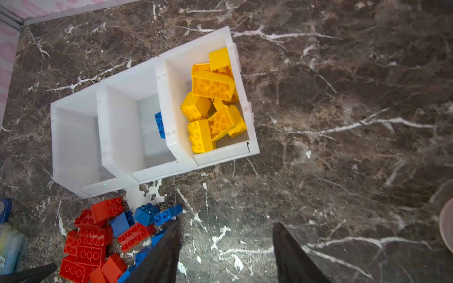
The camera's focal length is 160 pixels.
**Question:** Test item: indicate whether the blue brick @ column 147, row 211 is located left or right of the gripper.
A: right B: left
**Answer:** B: left

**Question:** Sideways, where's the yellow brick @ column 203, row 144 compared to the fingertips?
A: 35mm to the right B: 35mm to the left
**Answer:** B: 35mm to the left

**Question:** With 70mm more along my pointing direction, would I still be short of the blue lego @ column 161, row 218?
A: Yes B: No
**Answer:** A: Yes

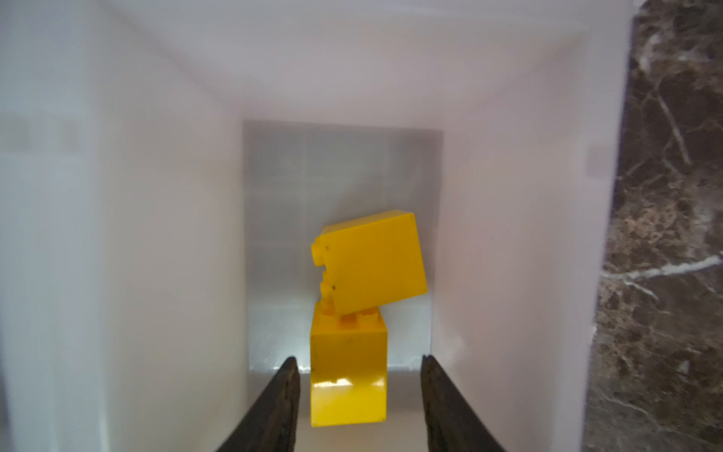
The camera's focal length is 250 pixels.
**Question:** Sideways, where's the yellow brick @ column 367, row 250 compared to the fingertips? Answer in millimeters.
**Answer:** 3mm to the right.

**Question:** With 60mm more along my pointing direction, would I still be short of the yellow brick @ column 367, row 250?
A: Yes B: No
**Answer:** B: No

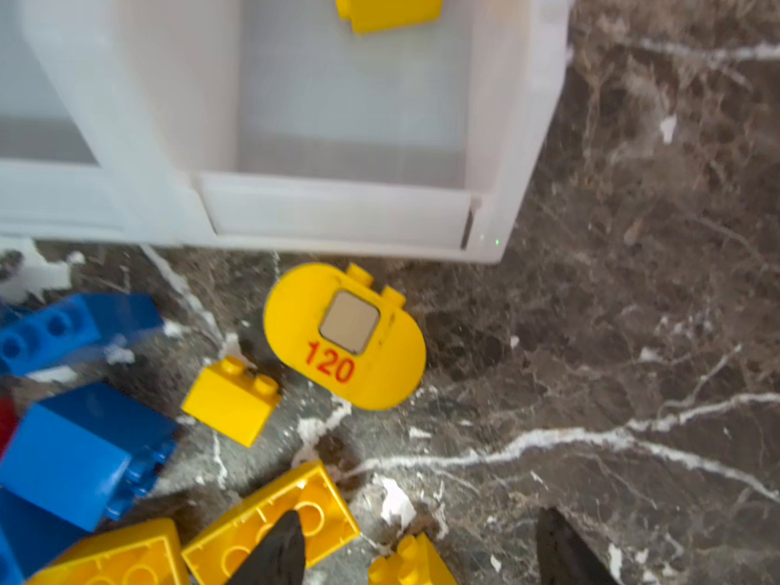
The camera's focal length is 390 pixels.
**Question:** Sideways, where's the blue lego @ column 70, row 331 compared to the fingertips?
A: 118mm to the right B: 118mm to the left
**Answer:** B: 118mm to the left

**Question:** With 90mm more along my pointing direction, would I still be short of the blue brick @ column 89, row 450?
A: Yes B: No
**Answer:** B: No

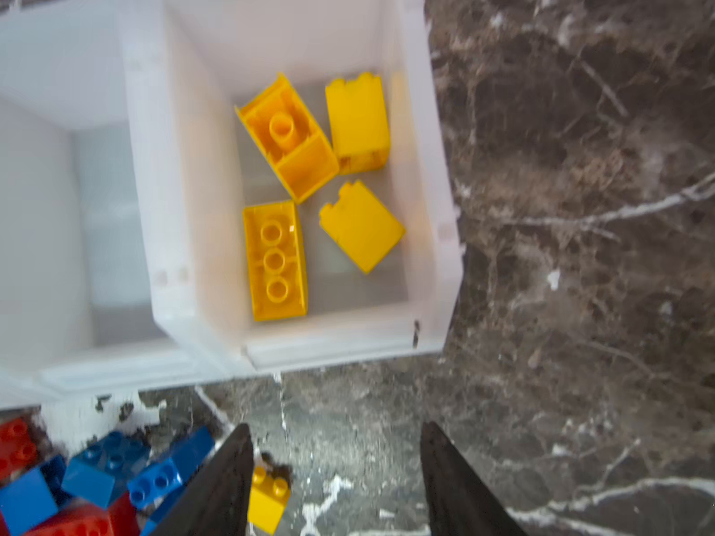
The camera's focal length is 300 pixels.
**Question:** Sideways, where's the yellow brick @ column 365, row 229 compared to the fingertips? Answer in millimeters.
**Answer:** 16mm to the right.

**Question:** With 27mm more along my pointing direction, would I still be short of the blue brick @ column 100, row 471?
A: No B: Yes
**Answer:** B: Yes

